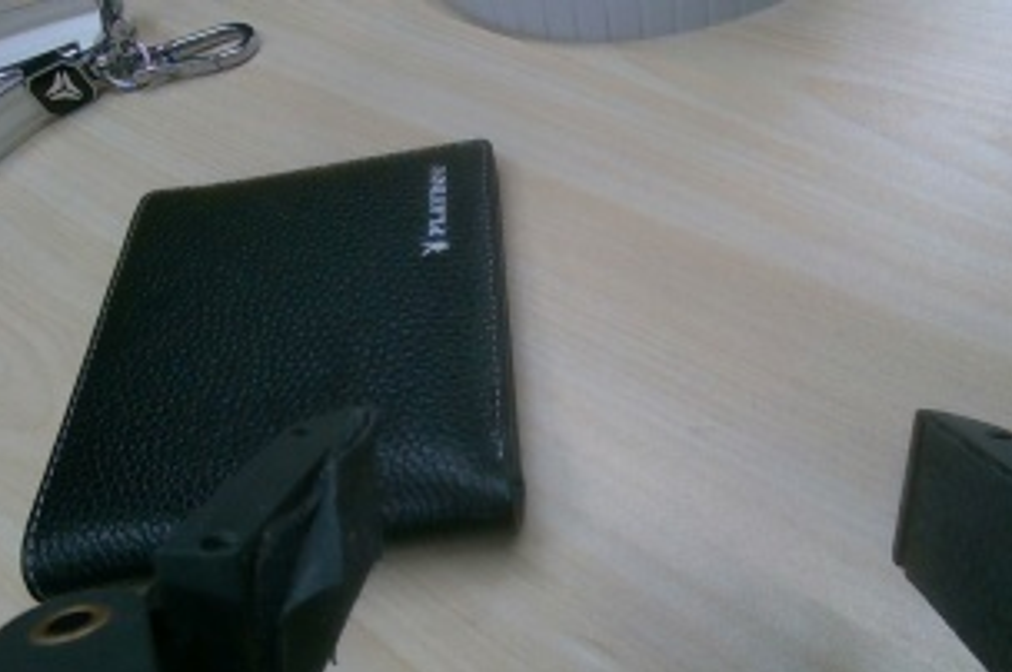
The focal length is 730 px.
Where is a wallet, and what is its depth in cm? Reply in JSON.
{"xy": [304, 304], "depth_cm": 17.1}
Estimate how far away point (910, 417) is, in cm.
15.0
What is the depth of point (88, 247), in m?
0.215
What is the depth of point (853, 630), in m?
0.131
